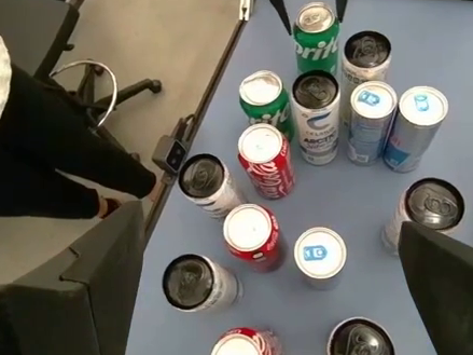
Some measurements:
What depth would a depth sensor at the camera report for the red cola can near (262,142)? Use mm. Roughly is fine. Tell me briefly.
430 mm or so.
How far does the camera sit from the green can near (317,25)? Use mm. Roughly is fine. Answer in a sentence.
I'd say 482 mm.
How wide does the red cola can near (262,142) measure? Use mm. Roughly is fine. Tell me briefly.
60 mm or so.
